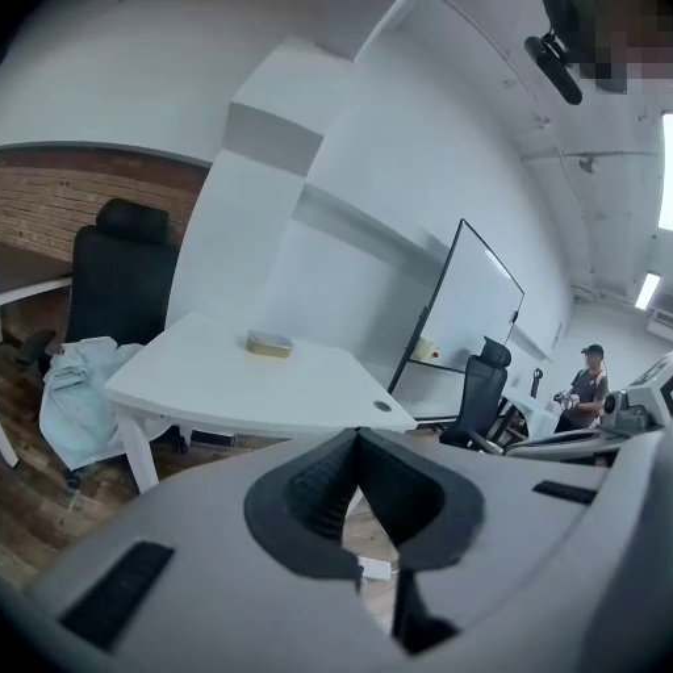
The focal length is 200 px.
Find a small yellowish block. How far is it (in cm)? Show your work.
Pixel: (270, 346)
Endpoints: (246, 340), (291, 350)
Apparent size = sqrt((291 - 246)**2 + (350 - 340)**2) = 46 px
Physical size ~ 15.5 cm
Distance = focal length * physical size / apparent size = 200 * 15.5 / 46 = 67.4 cm
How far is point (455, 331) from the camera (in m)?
1.205
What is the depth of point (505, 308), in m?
1.420
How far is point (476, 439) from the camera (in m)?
0.852
